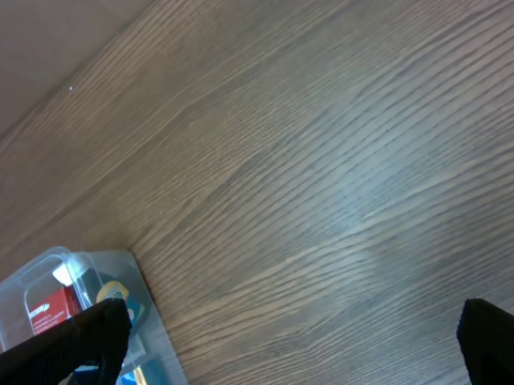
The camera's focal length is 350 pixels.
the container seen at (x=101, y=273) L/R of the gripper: Left.
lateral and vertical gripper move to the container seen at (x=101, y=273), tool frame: Left 0.21 m and down 0.18 m.
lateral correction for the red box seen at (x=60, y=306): Left.
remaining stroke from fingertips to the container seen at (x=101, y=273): 0.24 m.
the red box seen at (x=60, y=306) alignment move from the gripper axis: Left 0.26 m and down 0.21 m.
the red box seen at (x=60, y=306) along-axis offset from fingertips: 0.23 m.
